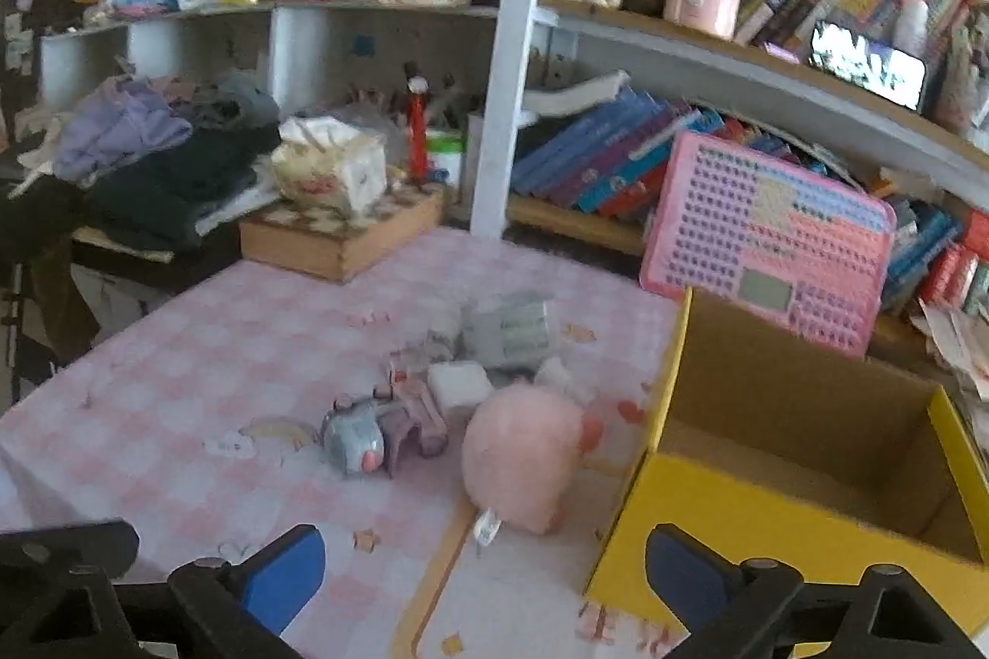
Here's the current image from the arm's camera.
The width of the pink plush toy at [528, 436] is 3 inches.
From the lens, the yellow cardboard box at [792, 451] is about 17 inches away.
